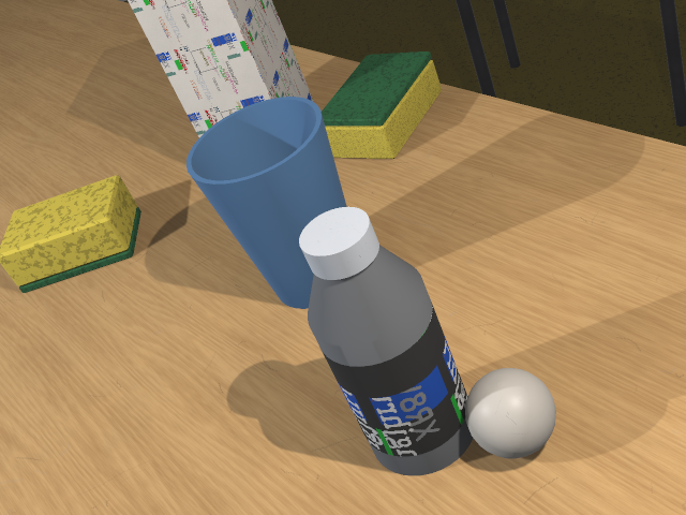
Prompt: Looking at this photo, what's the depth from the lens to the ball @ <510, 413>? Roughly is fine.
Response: 39 centimeters

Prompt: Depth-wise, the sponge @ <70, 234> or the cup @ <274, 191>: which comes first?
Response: the cup

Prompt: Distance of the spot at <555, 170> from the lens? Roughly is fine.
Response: 56 centimeters

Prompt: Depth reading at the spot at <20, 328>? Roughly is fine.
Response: 63 centimeters

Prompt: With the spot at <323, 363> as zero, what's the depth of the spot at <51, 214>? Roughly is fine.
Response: 16 centimeters

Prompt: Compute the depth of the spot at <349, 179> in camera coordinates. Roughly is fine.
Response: 63 centimeters

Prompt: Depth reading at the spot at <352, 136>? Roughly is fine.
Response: 63 centimeters

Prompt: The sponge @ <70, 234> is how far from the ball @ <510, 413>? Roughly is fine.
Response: 37 centimeters

